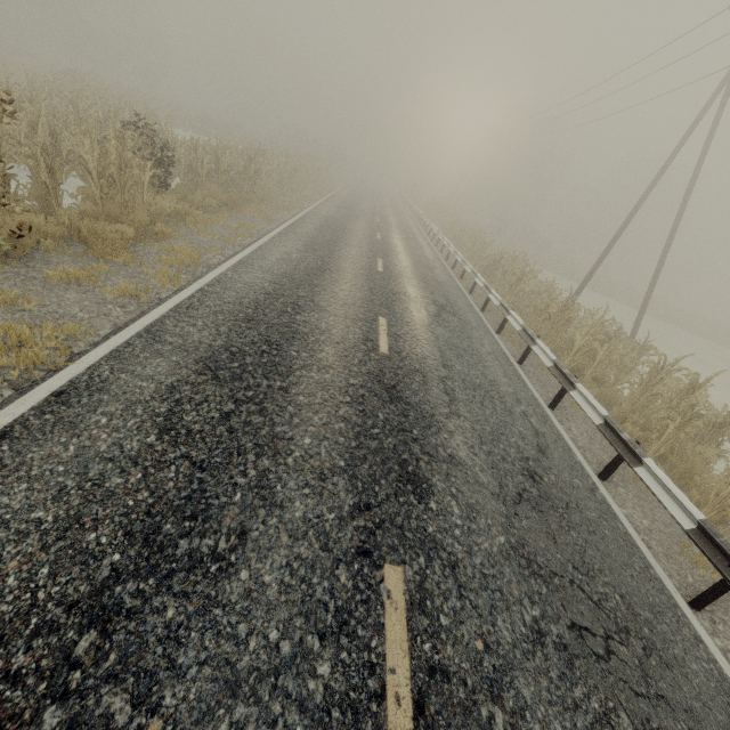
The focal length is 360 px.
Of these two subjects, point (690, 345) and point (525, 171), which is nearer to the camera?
point (690, 345)

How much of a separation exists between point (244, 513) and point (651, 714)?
366cm

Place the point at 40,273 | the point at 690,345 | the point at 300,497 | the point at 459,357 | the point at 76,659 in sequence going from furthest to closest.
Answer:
1. the point at 690,345
2. the point at 459,357
3. the point at 40,273
4. the point at 300,497
5. the point at 76,659

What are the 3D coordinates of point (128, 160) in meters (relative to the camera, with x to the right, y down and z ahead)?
(-5.22, -4.52, 8.05)

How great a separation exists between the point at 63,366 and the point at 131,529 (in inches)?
93.1

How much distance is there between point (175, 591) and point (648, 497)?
23.7ft

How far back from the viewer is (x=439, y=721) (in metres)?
2.36

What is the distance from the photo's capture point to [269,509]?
10.6ft

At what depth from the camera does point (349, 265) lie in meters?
11.2

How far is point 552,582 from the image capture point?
3.67 metres

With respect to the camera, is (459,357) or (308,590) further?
(459,357)

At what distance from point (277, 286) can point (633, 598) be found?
24.4 feet

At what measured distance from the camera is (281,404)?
4.52 meters

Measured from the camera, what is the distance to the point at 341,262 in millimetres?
11125

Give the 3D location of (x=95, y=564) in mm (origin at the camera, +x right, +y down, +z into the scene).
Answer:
(-1832, 1352, 2479)

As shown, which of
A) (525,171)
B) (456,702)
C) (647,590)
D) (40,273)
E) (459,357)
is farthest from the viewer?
(525,171)

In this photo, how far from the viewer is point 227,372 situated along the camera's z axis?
474cm

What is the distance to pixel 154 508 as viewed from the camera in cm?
293

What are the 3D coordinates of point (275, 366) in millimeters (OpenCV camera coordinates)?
(-1274, 24, 5191)

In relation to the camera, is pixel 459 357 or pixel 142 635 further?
pixel 459 357

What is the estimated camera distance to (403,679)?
2.49 meters
